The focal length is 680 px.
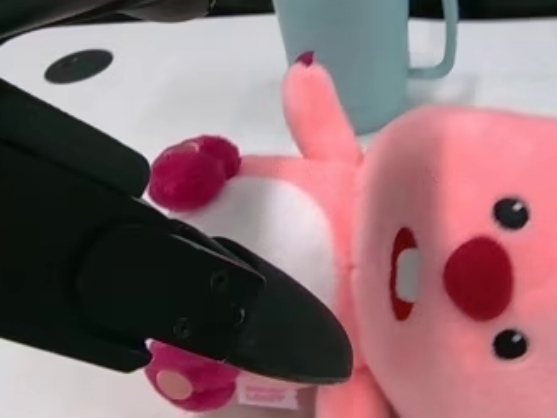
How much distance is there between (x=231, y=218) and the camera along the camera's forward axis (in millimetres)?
221

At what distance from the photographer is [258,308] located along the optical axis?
10.9 cm

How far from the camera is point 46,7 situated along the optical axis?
69 millimetres

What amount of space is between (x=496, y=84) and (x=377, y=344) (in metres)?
0.28

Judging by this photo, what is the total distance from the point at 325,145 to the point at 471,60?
260 mm

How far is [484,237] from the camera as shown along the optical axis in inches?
7.76

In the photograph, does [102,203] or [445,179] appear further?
[445,179]

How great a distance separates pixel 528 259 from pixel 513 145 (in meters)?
0.04

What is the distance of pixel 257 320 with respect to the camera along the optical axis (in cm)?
10.9

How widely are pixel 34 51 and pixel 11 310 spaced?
0.54m

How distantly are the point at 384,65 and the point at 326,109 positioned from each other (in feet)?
0.52

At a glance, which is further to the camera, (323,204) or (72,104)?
(72,104)

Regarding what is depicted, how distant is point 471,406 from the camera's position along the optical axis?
20.5 centimetres

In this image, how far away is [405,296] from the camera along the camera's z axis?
0.21 metres

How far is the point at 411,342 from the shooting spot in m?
0.21

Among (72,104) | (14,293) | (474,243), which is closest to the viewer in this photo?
(14,293)

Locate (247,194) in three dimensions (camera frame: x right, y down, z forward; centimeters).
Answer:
(-1.1, -0.5, 22.5)

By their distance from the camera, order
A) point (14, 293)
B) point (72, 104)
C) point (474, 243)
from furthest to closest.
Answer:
1. point (72, 104)
2. point (474, 243)
3. point (14, 293)

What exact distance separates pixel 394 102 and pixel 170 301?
13.37 inches

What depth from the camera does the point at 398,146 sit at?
0.21 m

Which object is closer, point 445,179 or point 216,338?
point 216,338

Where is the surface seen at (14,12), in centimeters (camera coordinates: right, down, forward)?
(-2.7, -2.0, 6.7)

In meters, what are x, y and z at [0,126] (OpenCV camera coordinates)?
(-0.038, -0.011, 0.091)
